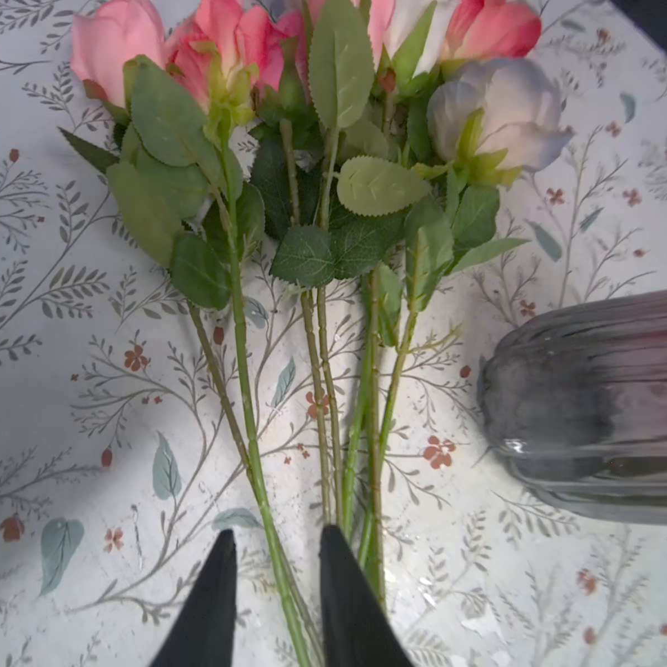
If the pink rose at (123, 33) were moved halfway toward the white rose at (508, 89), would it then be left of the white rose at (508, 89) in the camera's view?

yes

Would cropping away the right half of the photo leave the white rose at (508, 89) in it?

no

